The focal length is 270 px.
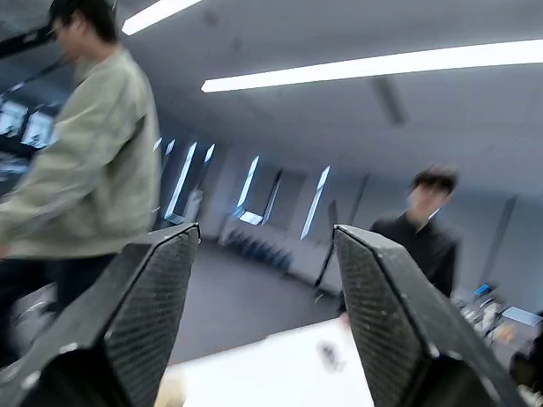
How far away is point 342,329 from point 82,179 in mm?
1167

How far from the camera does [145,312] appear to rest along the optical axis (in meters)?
0.06

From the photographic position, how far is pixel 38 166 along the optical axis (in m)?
0.71

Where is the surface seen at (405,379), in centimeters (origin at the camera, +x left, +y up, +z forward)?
(-2.7, -3.6, 5.2)

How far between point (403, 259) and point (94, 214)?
1.00 metres

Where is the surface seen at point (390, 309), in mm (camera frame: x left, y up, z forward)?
(-27, -24, 59)

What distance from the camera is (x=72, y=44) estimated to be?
0.89 meters

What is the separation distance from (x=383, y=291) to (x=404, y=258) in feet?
0.04

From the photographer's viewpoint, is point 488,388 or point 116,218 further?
point 116,218

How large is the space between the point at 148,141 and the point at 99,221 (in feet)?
1.02

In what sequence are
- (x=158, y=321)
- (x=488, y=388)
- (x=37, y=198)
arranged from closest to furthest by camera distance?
(x=488, y=388)
(x=158, y=321)
(x=37, y=198)

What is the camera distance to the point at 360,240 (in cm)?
7.8

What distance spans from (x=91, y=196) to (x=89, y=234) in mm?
130

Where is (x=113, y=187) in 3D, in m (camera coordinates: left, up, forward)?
(0.515, 0.052, 0.881)

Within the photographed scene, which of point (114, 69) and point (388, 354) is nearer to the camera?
point (388, 354)

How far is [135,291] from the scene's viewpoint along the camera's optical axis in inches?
2.29

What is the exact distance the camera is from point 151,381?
62 millimetres

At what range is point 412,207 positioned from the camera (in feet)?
3.91

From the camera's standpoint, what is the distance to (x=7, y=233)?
2.223 ft

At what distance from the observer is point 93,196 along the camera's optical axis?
849 millimetres

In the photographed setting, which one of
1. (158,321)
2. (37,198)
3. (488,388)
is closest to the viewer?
(488,388)

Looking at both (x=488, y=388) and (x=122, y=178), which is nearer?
(x=488, y=388)
